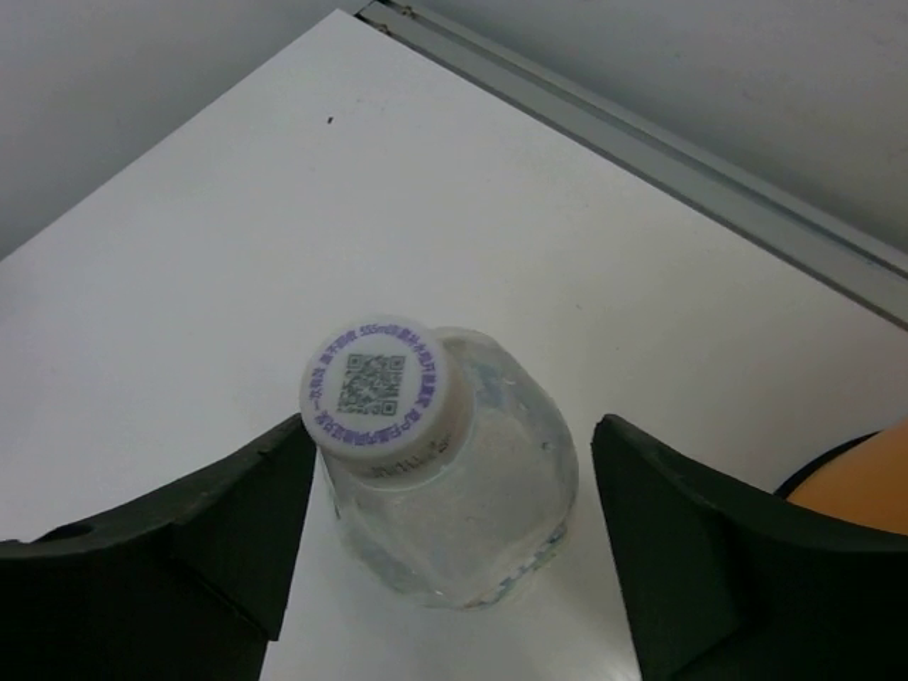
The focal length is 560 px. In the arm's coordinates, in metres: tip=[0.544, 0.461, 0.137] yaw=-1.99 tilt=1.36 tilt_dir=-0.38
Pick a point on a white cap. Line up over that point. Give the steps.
White cap: at (386, 400)
Spot straight below the gripper: (453, 428)
Error right in the picture ≈ -0.004 m
Error up in the picture ≈ -0.013 m (as if seen from straight overhead; perspective puts the point's pixel above the landing spot)
Picture right, in the arm's axes = (cos(yaw), sin(yaw)) = (cos(-1.99), sin(-1.99)) = (-0.407, -0.913)
Picture up, in the arm's axes = (-sin(yaw), cos(yaw)) = (0.913, -0.407)
Move = error right × picture right + error up × picture up = -0.004 × (-0.407, -0.913) + (-0.013) × (0.913, -0.407) = (-0.010, 0.009) m
New position = tip + move = (0.544, 0.461) + (-0.010, 0.009) = (0.534, 0.470) m
Length of the move = √((-0.010)² + 0.009²) = 0.013 m
Lined up before the move (within 0.02 m)? 0.013 < 0.02, so yes
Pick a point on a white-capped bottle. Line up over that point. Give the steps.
White-capped bottle: at (449, 454)
Spot straight below the gripper: (453, 428)
Error right in the picture ≈ 0.005 m
Error up in the picture ≈ -0.018 m
Picture right, in the arm's axes = (cos(yaw), sin(yaw)) = (cos(-1.99), sin(-1.99)) = (-0.407, -0.913)
Picture up, in the arm's axes = (-sin(yaw), cos(yaw)) = (0.913, -0.407)
Move = error right × picture right + error up × picture up = 0.005 × (-0.407, -0.913) + (-0.018) × (0.913, -0.407) = (-0.018, 0.003) m
New position = tip + move = (0.544, 0.461) + (-0.018, 0.003) = (0.526, 0.464) m
Length of the move = √((-0.018)² + 0.003²) = 0.018 m
Lined up before the move (within 0.02 m)? 0.018 < 0.02, so yes
